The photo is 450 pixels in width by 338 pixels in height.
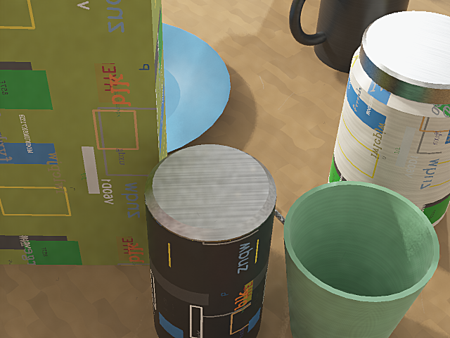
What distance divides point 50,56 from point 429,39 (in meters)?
0.227

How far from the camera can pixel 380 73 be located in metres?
0.396

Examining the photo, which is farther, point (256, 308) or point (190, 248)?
point (256, 308)

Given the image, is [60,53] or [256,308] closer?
[60,53]

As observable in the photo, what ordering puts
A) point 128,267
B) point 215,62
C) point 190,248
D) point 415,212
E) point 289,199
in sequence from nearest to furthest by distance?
1. point 190,248
2. point 415,212
3. point 128,267
4. point 289,199
5. point 215,62

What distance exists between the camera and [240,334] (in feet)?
1.259

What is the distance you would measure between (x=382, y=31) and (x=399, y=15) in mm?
24

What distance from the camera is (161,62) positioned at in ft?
1.279

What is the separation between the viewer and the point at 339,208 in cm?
39.7

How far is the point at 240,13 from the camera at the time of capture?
2.214 ft

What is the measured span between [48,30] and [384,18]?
21.7 centimetres

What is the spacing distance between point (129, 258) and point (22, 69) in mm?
157

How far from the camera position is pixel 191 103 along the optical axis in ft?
1.829

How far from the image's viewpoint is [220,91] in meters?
0.559

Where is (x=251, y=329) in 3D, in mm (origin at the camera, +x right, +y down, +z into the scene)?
(15, 93, 391)

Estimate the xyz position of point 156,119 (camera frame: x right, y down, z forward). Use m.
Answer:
(-0.036, -0.026, 0.360)

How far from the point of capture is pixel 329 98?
0.583m
